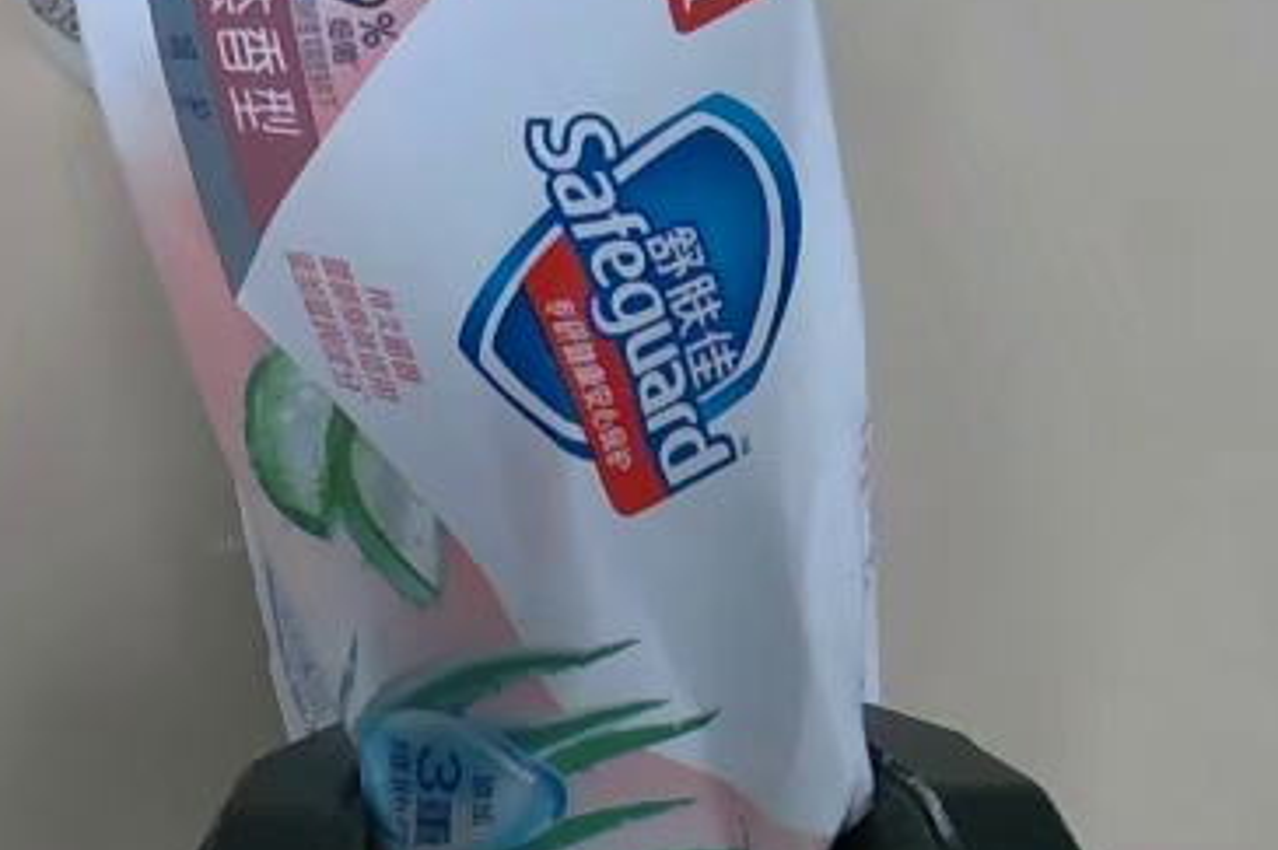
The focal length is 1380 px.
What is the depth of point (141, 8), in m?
0.091
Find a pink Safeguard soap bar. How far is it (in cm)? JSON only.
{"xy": [453, 50], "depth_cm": 8.7}
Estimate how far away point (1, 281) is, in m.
0.130
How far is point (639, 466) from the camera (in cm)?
8.2
